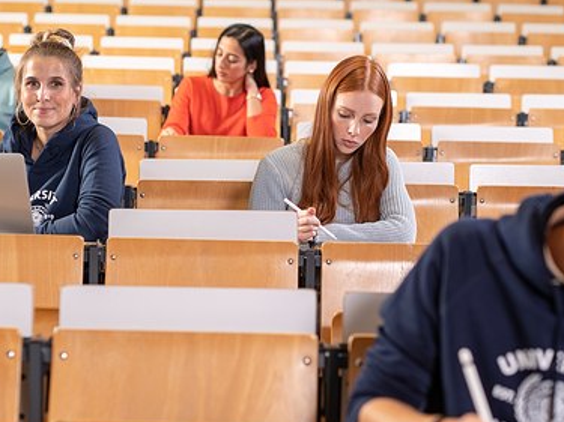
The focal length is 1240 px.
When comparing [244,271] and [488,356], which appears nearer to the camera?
[488,356]

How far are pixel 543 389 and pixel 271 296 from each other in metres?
0.67

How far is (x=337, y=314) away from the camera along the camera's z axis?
231cm

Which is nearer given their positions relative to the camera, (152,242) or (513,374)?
(513,374)

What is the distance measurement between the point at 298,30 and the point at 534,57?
1.20 meters

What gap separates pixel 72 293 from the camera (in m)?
2.10

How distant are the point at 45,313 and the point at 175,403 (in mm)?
850

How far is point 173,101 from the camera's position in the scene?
14.6 ft

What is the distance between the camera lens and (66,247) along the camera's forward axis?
273 cm

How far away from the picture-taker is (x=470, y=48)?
612cm

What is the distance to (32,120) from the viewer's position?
319 centimetres

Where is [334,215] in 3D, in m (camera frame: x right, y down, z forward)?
(0.13, 0.01, 3.10)

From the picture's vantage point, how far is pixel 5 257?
2709 millimetres

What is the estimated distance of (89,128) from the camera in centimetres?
318

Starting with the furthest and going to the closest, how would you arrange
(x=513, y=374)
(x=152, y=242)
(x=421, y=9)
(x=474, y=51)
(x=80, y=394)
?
1. (x=421, y=9)
2. (x=474, y=51)
3. (x=152, y=242)
4. (x=80, y=394)
5. (x=513, y=374)

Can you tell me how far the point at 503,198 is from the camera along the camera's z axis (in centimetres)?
345

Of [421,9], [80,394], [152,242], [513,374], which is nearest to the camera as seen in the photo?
[513,374]

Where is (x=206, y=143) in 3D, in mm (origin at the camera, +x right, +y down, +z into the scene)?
(-246, -222, 4059)

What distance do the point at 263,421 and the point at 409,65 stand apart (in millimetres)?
3927

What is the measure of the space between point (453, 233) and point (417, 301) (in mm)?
100

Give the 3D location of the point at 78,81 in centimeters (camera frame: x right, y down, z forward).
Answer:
(-53, -34, 323)

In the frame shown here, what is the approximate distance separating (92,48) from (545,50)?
2.36 metres

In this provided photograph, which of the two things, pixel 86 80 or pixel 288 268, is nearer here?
pixel 288 268
